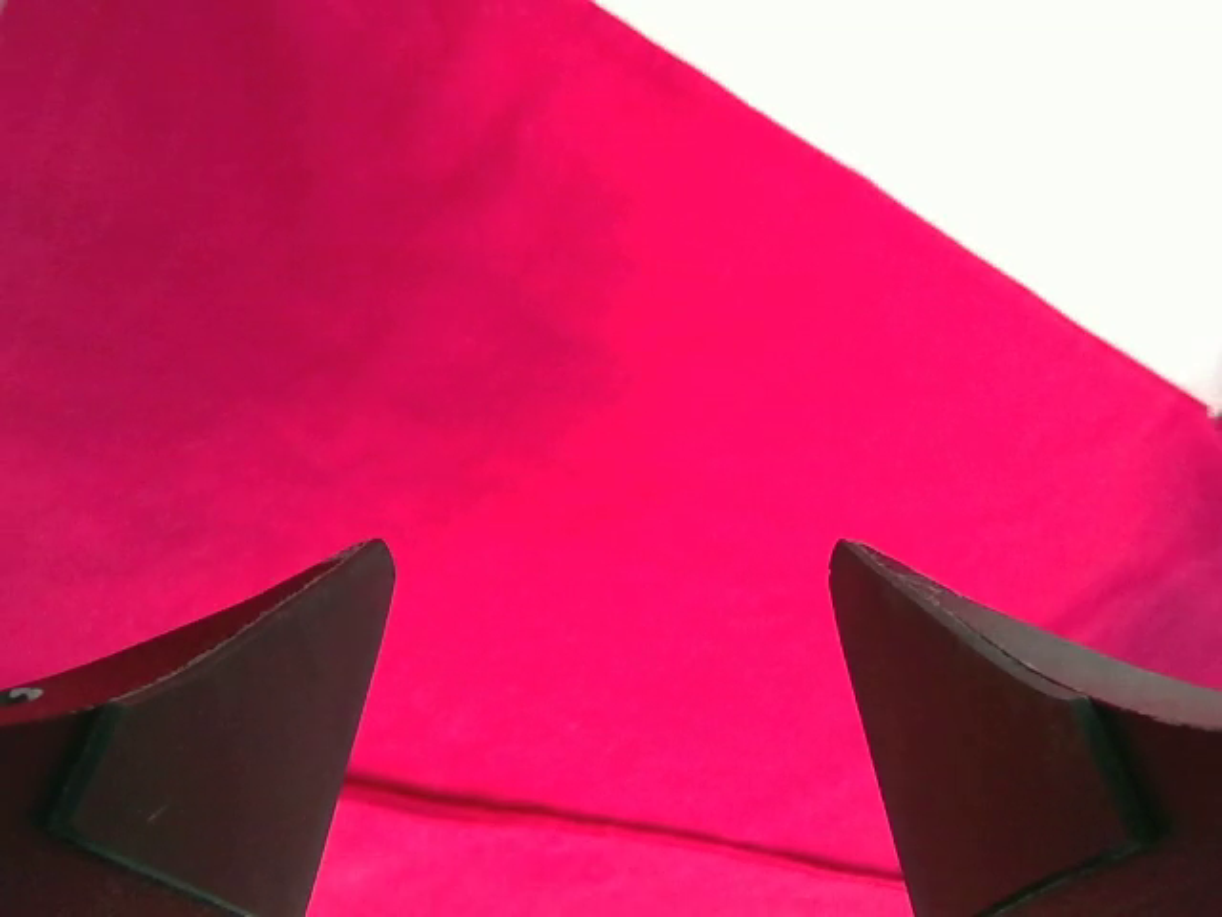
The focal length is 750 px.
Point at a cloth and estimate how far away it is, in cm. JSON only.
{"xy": [476, 342], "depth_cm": 19.7}
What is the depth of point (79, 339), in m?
0.166
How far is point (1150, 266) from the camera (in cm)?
27.7
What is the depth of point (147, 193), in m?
0.163
